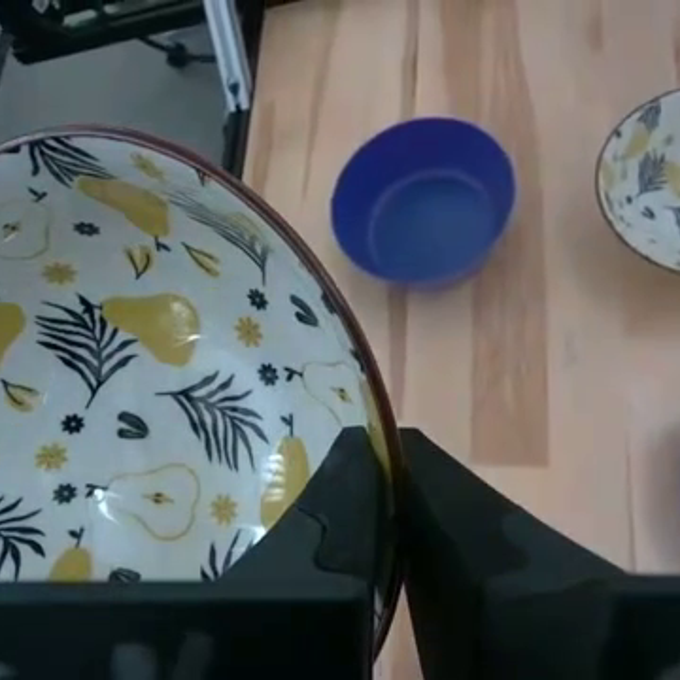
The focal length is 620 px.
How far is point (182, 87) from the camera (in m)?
1.72
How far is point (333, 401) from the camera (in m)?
0.12
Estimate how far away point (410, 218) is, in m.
0.43
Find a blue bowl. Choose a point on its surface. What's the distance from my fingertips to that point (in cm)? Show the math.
Where the fingertips would meet: pixel (382, 448), depth ≈ 10.9 cm
Blue bowl: pixel (424, 195), depth ≈ 43.1 cm
Forward = object depth - fingertip depth = 43.1 - 10.9 = 32.2 cm
Right of the fingertips ≈ 6.0 cm
Down from the fingertips ≈ -12.3 cm
Distance = √(forward² + right² + down²) = √(32.2² + 6.0² + (-12.3)²) = 35.0 cm
